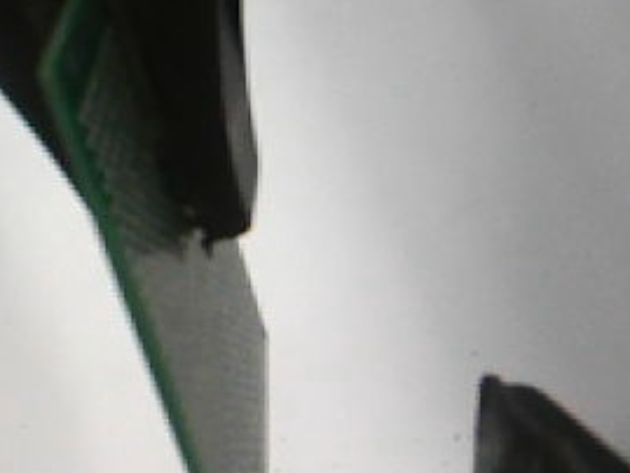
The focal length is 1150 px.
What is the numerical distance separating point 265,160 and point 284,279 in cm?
4.0

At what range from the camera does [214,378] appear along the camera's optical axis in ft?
0.461

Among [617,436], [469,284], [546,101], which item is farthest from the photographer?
[546,101]

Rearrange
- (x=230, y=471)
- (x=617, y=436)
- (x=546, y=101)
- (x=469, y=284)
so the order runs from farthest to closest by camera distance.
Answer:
(x=546, y=101), (x=469, y=284), (x=617, y=436), (x=230, y=471)

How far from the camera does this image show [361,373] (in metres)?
0.326

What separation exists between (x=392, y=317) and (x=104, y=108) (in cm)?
22.7

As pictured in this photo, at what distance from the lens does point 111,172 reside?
11.0 centimetres

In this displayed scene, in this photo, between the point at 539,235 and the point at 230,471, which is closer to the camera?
the point at 230,471

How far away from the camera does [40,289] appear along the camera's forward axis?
34.4 cm

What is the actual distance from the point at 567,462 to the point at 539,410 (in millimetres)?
11

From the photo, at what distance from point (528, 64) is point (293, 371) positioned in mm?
120

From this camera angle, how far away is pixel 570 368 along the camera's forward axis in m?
0.322

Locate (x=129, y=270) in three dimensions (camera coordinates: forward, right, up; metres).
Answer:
(0.111, -0.018, -0.003)

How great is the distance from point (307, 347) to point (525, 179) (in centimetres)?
8.1

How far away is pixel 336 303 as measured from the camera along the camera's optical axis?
0.335 m

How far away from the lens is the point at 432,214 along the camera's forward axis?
1.127 ft

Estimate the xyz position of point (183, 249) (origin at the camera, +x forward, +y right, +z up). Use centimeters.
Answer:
(13.6, -1.6, -0.2)

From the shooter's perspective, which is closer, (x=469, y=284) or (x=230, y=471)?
(x=230, y=471)

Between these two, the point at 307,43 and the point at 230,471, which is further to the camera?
the point at 307,43

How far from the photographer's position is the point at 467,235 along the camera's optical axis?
0.340 meters

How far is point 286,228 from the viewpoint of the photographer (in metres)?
0.346

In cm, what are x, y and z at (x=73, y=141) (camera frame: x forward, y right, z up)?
(10.1, -2.1, 0.8)
